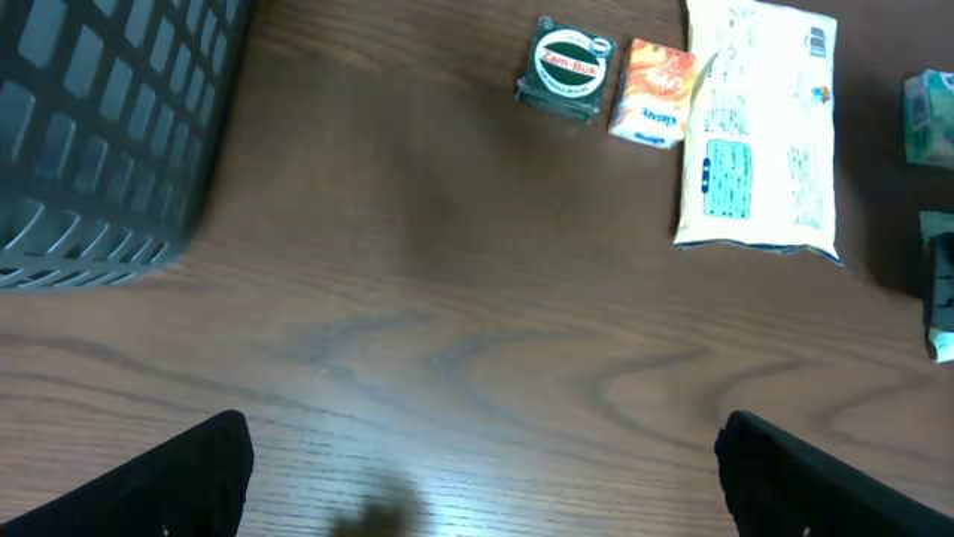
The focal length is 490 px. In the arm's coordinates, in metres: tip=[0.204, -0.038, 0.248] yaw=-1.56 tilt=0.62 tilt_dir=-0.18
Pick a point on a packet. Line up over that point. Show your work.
Packet: at (760, 132)
Where the gripper would land: (430, 371)
Offset right in the picture ~ 0.243 m
Offset up in the picture ~ 0.179 m
Picture right, in the arm's axes = (cos(yaw), sin(yaw)) = (cos(-1.56), sin(-1.56)) = (0.011, -1.000)
Picture up, in the arm's axes = (-sin(yaw), cos(yaw)) = (1.000, 0.011)
Move = offset right * picture right + offset up * picture up = 0.243 * (0.011, -1.000) + 0.179 * (1.000, 0.011) = (0.182, -0.241) m
Target = tip + move = (0.204, -0.038) + (0.182, -0.241) = (0.386, -0.279) m
Distance to move = sqrt(0.182**2 + (-0.241)**2) = 0.302 m
Lined up before moving (within 0.02 m)? 0.302 >= 0.02, so no
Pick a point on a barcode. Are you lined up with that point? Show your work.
Barcode: at (816, 39)
Where the gripper would land: (430, 371)
Offset right in the picture ~ 0.294 m
Offset up in the picture ~ 0.259 m
Picture right, in the arm's axes = (cos(yaw), sin(yaw)) = (cos(-1.56), sin(-1.56)) = (0.011, -1.000)
Picture up, in the arm's axes = (-sin(yaw), cos(yaw)) = (1.000, 0.011)
Move = offset right * picture right + offset up * picture up = 0.294 * (0.011, -1.000) + 0.259 * (1.000, 0.011) = (0.262, -0.291) m
Target = tip + move = (0.204, -0.038) + (0.262, -0.291) = (0.466, -0.329) m
Distance to move = sqrt(0.262**2 + (-0.291)**2) = 0.392 m
Lined up (within 0.02 m)? 0.392 >= 0.02, so no
